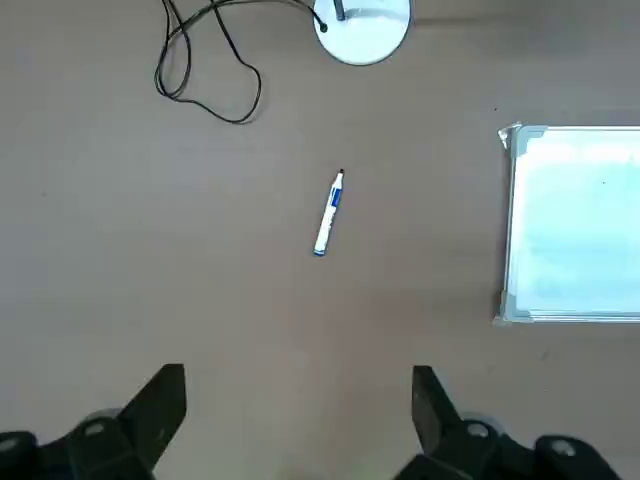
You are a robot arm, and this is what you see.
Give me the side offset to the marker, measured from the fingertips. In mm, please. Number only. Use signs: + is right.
11

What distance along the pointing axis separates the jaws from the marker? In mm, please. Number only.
447

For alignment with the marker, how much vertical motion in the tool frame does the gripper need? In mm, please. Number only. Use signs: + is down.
-42

